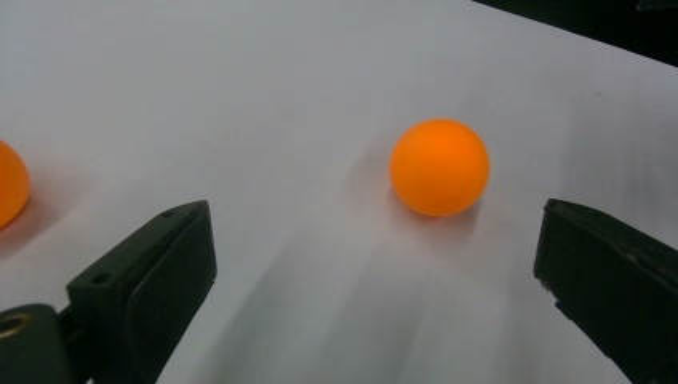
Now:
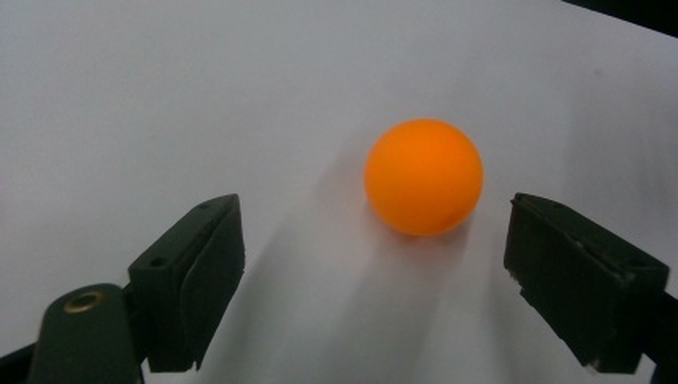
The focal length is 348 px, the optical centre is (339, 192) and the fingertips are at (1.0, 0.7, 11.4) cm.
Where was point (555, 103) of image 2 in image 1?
[558, 117]
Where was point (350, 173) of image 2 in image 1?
[375, 169]
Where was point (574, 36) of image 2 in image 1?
[576, 61]
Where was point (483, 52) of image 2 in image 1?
[494, 72]
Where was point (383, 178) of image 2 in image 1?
[406, 165]
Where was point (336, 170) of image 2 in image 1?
[363, 166]
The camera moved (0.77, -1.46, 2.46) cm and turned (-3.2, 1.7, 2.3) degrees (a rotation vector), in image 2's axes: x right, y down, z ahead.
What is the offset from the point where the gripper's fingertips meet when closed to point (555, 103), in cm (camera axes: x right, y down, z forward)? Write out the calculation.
In image 1: (558, 117)
Lens distortion: small
Corrected for the turn = (558, 117) rotated by (3.2, -1.7, -2.3) degrees = (543, 89)
Disparity in y = 89 − 103 = -14 px
Pixels from centre = 89 − 192 = -103 px
Depth = (focal length × move down − pixels from centre × move ahead) ÷ disparity = (348 × (-1.46) − (-103) × 2.46) ÷ (-14) = (-508.08 − (-253.38)) ÷ (-14) = -254.7 ÷ (-14) = 18.2 cm
Right of the camera = (x − centre x) × depth ÷ focal length = (555 − 339) × 18.2 ÷ 348 = 11.3 cm
Down from the camera = (y − centre y) × depth ÷ focal length = (103 − 192) × 18.2 ÷ 348 = -4.7 cm
From the fingertips = (right, down, depth) − fingertips = (11.3, -4.7, 18.2) − (1.0, 0.7, 11.4) = (10.3, -5.4, 6.8) cm
Would closing now pinch that exact spot? no
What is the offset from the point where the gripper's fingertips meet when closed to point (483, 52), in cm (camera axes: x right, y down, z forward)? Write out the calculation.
In image 1: (494, 72)
Lens distortion: small
Corrected for the turn = (494, 72) rotated by (3.2, -1.7, -2.3) degrees = (480, 45)
Disparity in y = 45 − 52 = -7 px, too small to triangulate
Depth ≈ 21.1 cm
Right of the camera = (x − centre x) × depth ÷ focal length = (483 − 339) × 21.1 ÷ 348 = 8.7 cm
Down from the camera = (y − centre y) × depth ÷ focal length = (52 − 192) × 21.1 ÷ 348 = -8.5 cm
From the fingertips = (right, down, depth) − fingertips = (8.7, -8.5, 21.1) − (1.0, 0.7, 11.4) = (7.7, -9.2, 9.7) cm
Would closing now pinch that exact spot? no
